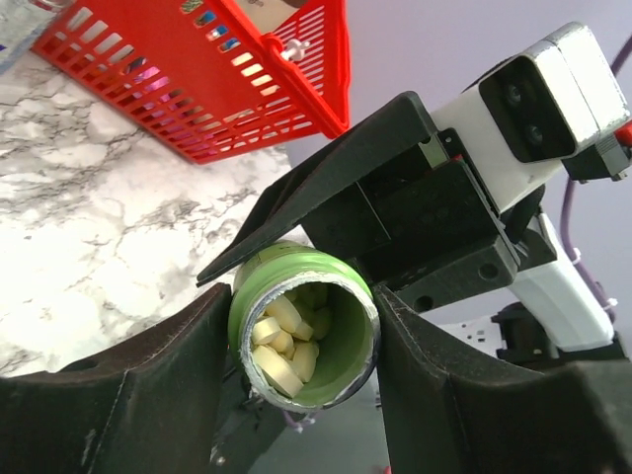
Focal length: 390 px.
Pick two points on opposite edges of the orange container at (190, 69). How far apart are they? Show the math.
Physical span ≈ 32.4 cm
Edges: (78, 81), (349, 81)
Apparent span = 349 - 78 = 271 px
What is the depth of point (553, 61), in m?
0.130
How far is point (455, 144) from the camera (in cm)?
18.1
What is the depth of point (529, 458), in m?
0.045
